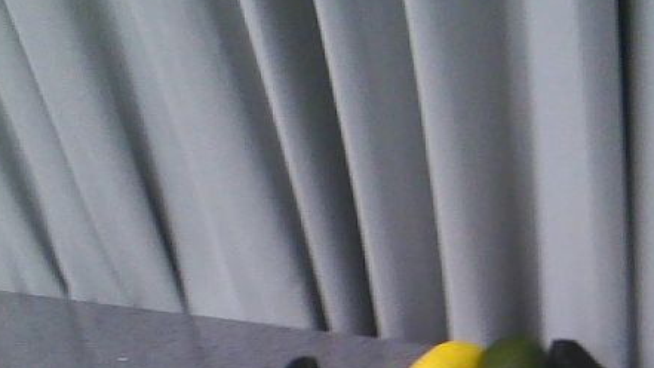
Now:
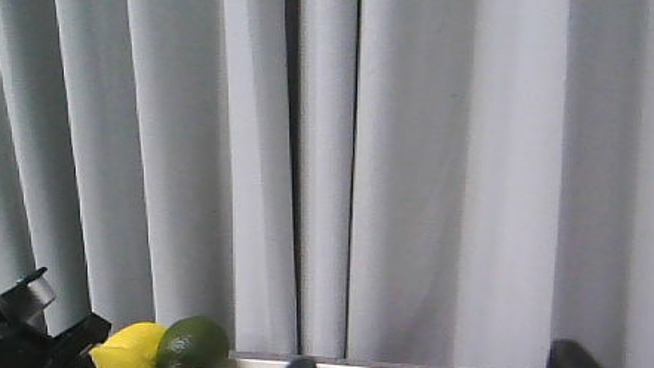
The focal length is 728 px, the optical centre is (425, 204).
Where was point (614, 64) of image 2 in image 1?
out of view
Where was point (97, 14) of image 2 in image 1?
out of view
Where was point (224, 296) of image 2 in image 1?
[526, 286]
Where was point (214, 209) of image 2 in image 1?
[508, 184]
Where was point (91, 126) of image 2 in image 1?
[356, 94]
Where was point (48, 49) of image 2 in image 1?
[297, 3]
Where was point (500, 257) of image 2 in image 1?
out of view
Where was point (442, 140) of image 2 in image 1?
out of view
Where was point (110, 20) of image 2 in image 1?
out of view
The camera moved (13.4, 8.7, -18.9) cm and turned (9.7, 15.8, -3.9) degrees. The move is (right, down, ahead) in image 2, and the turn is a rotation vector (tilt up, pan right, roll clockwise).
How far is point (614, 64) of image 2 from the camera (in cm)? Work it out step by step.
Same point in image 1: out of view, so can't triangulate
Depth by eye: about 72.4 cm
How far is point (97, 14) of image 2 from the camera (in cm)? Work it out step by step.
Same point in image 1: out of view, so can't triangulate
Depth by eye: about 80.1 cm
